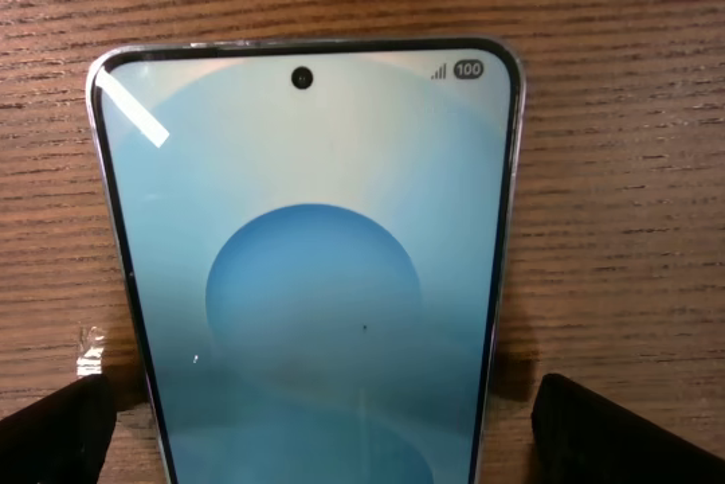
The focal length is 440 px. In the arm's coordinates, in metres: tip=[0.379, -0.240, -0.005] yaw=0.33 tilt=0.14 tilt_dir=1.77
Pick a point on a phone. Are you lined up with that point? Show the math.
Phone: pixel (308, 159)
Spot straight below the gripper: (323, 397)
Error right in the picture ≈ -0.003 m
Error up in the picture ≈ 0.052 m
Picture right, in the arm's axes = (cos(yaw), sin(yaw)) = (cos(0.33), sin(0.33)) = (0.946, 0.324)
Picture up, in the arm's axes = (-sin(yaw), cos(yaw)) = (-0.324, 0.946)
Move = error right × picture right + error up × picture up = -0.003 × (0.946, 0.324) + 0.052 × (-0.324, 0.946) = (-0.020, 0.048) m
Target = tip + move = (0.379, -0.240) + (-0.020, 0.048) = (0.359, -0.192) m
Distance to move = √((-0.020)² + 0.048²) = 0.052 m
Lined up (within 0.02 m)? 0.052 ≥ 0.02, so no
